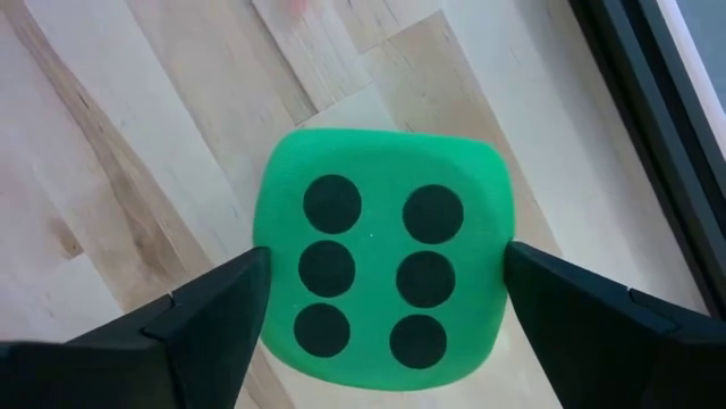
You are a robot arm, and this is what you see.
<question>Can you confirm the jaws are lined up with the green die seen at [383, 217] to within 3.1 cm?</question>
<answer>yep</answer>
